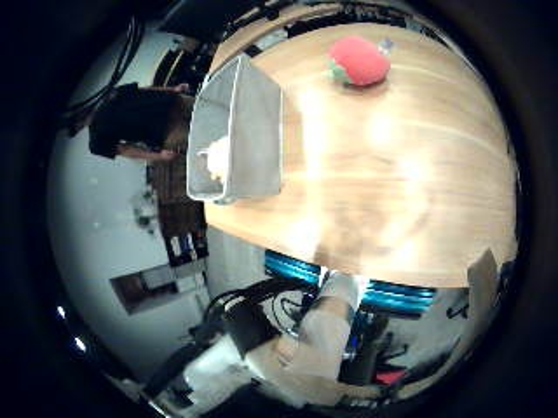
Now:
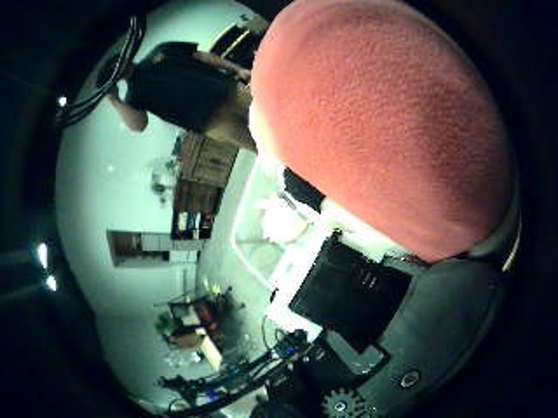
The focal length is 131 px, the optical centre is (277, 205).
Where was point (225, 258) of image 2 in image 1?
[228, 268]
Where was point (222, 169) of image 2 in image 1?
hidden
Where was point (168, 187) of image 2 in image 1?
[151, 217]
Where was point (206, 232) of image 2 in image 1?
[203, 250]
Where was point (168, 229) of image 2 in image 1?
[165, 258]
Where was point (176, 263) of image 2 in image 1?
[186, 292]
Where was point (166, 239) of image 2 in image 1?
[167, 269]
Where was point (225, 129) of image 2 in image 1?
[179, 132]
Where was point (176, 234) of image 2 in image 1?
[175, 260]
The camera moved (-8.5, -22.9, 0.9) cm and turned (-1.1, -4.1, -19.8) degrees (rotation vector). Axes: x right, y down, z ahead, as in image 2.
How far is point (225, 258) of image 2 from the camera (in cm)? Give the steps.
Match in image 1: (228, 268)
Lens distortion: too large to triangulate
Depth by eye ≈ 206.0 cm
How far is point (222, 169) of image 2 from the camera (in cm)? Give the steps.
Match in image 1: hidden, so can't triangulate
Depth by eye ≈ 211.5 cm
